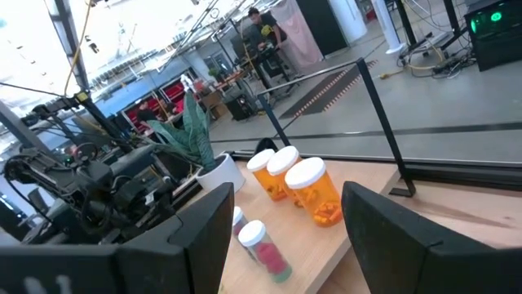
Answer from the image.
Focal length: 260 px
[request] fingertips to the small orange bottle near 307,179, forward component along the gripper's pointing direction only (inches)? Number only.
[reply] 5.7
[request] How much do the fingers need to go left or right to get in line with the small orange bottle near 307,179 (inches)? Number only. Count left as positive.
[reply] -1.3
[request] Along the approach direction, how far is the round white cap near 258,162 past the fingertips (inches)? Number only.
[reply] 9.9
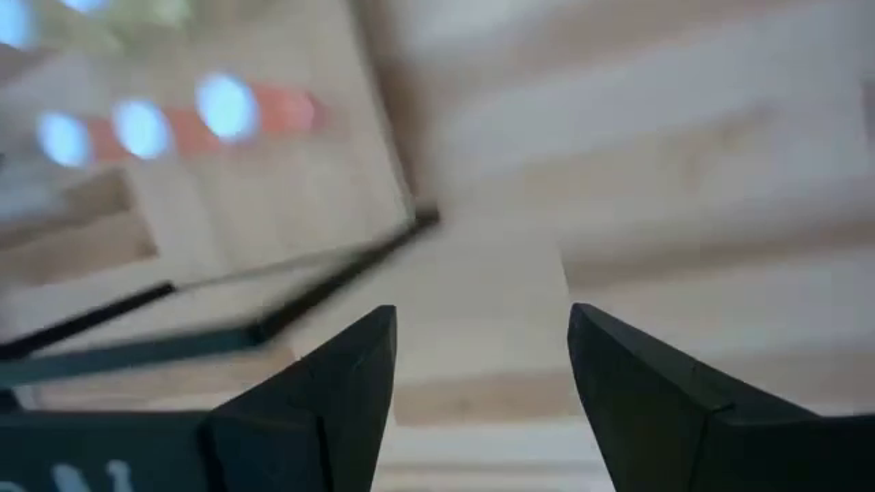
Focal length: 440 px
[request] fingertips to the white cap near 226,97, forward component along the gripper's pointing direction only (inches)? Number only.
[reply] 4.5
[request] How much do the fingers need to go left or right to get in line with the white cap near 226,97 (inches)? Number only. Use signs: + is left.
[reply] 4.2
